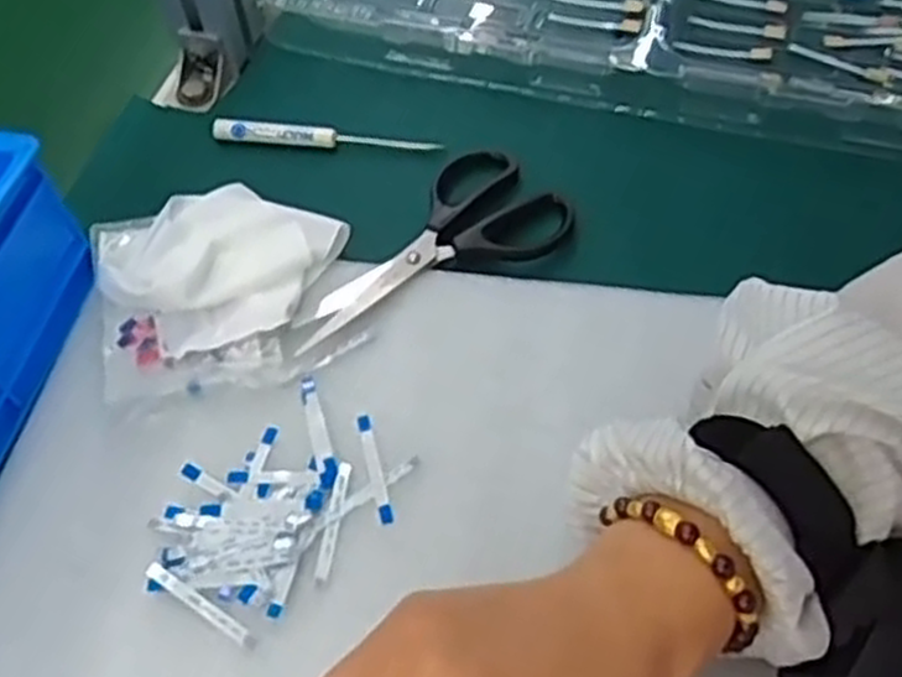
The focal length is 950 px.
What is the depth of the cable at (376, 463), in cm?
40.5
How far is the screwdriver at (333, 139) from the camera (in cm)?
53.9
